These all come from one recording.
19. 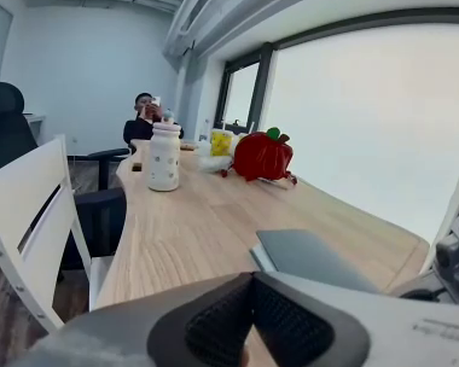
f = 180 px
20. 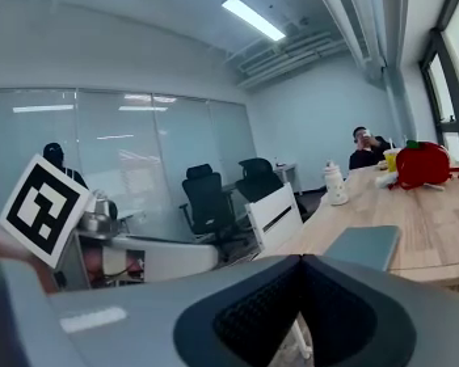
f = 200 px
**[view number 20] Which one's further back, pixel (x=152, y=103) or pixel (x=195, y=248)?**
pixel (x=152, y=103)

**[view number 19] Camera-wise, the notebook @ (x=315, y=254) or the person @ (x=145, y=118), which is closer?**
notebook

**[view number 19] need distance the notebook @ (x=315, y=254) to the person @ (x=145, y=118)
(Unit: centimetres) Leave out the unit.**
169

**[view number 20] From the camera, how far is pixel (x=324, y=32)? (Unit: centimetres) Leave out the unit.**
260

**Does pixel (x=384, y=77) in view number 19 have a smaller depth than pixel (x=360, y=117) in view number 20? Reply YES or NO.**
YES

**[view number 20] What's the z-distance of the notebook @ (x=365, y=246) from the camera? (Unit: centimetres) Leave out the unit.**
36

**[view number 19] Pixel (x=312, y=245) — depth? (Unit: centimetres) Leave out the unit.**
30

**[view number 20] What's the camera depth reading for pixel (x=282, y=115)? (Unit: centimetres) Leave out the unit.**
397

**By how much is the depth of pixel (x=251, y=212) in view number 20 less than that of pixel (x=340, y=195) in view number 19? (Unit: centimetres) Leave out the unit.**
24

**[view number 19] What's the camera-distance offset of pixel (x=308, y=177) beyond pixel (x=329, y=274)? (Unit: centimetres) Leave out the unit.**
99

